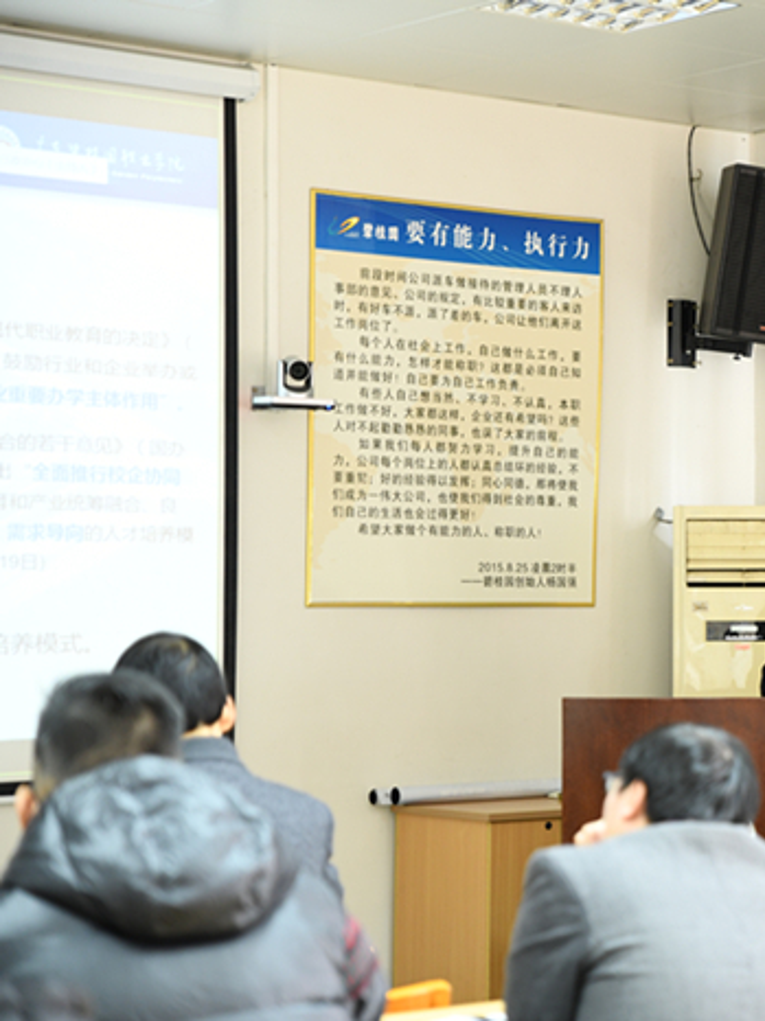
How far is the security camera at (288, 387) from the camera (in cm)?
971.7
